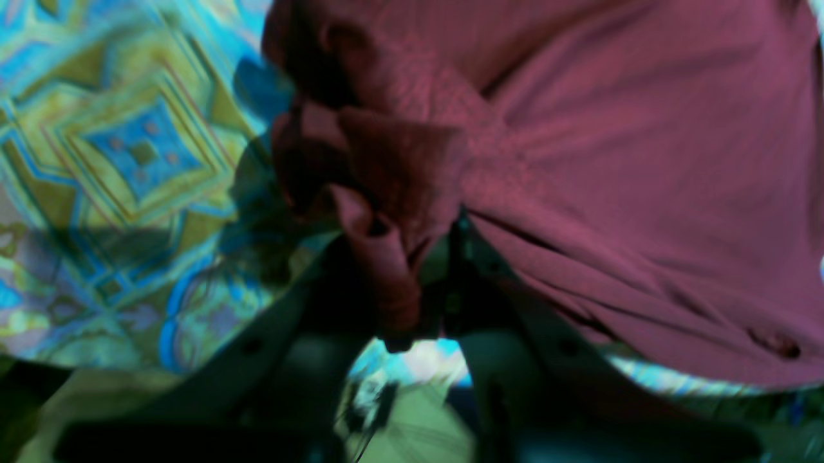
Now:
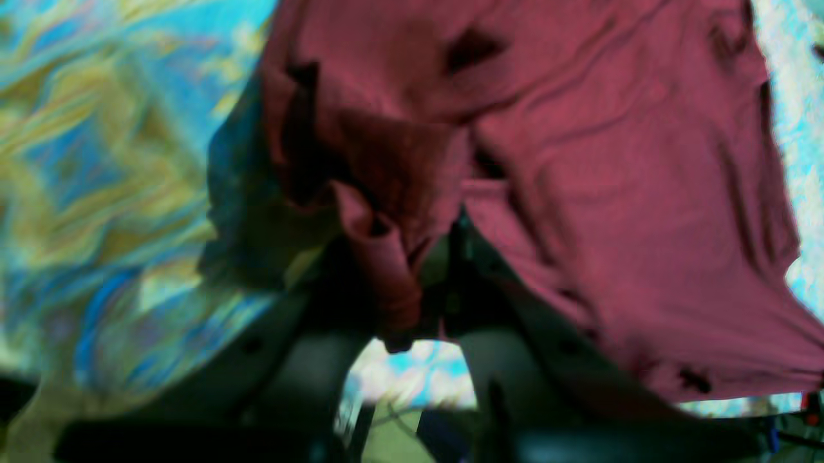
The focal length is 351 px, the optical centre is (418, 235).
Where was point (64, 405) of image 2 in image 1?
[152, 376]
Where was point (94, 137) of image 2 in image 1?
[160, 116]
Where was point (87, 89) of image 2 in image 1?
[149, 66]
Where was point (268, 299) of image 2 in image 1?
hidden
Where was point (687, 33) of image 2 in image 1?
out of view
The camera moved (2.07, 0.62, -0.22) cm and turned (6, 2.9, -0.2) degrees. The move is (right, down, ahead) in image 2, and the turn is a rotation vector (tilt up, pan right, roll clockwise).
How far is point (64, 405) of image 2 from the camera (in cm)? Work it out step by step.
Match in image 1: (152, 376)
Lens distortion: too large to triangulate
Estimated depth ≈ 13.4 cm
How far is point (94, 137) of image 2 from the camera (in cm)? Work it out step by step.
Match in image 1: (160, 116)
Lens distortion: small
Corrected for the turn = (160, 116) rotated by (-6, -2.9, 0.2) degrees = (140, 151)
Parallax in x = 140 − 94 = 46 px
Pixels from centre = 140 − 418 = -278 px
Depth = (focal length × move right − pixels from centre × move ahead) ÷ parallax = (351 × 2.07 − (-278) × (-0.22)) ÷ 46 = (726.57 − 61.16) ÷ 46 = 665.41 ÷ 46 = 14.5 cm
